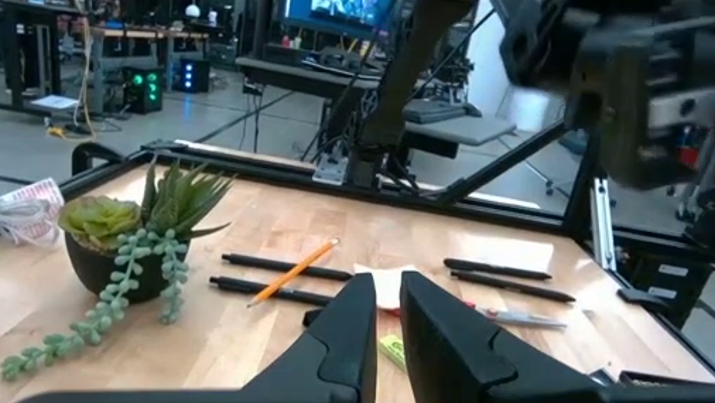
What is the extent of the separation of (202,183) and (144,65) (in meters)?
3.938

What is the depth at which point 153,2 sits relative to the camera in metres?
3.786

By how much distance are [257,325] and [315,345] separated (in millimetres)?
336

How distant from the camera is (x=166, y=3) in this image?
3861 millimetres

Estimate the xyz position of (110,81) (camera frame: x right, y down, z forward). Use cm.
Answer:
(-200.1, -97.4, 363.3)

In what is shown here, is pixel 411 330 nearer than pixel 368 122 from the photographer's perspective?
Yes

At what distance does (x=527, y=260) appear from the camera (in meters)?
0.629

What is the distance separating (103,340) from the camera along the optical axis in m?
0.334

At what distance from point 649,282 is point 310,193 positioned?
571 mm

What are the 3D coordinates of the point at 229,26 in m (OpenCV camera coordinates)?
(-1.221, -1.669, 4.328)

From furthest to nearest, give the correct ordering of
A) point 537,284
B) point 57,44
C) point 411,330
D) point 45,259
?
point 57,44, point 537,284, point 45,259, point 411,330

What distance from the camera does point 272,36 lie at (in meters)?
1.338

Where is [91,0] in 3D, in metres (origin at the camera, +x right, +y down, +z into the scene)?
(-1.984, -1.494, 3.327)

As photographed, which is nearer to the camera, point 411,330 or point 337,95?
point 411,330

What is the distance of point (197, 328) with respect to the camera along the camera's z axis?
366 millimetres

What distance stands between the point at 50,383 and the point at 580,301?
1.720ft

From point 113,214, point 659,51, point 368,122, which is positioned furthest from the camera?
point 368,122

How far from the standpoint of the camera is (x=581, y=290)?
566 mm

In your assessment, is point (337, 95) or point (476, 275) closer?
point (476, 275)

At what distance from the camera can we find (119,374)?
1.003 feet

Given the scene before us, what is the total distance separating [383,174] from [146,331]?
51.4 centimetres

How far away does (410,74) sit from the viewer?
0.621m

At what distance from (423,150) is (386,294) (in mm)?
769
